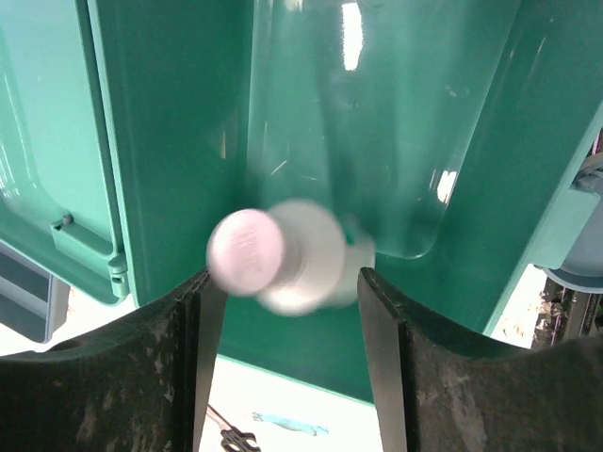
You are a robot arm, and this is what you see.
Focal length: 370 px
the surface at (65, 40) depth (from camera):
17 cm
deeper of the surface at (107, 34) and the surface at (402, 230):
the surface at (402, 230)
the surface at (402, 230) to the surface at (107, 34) dist:
20 cm
Euclidean distance the surface at (98, 310) to the surface at (192, 267):
25 cm
farther from camera (the surface at (460, 347) vs the surface at (572, 314)):
the surface at (572, 314)
closer to camera (the surface at (192, 267) vs the surface at (98, 310)):
the surface at (192, 267)
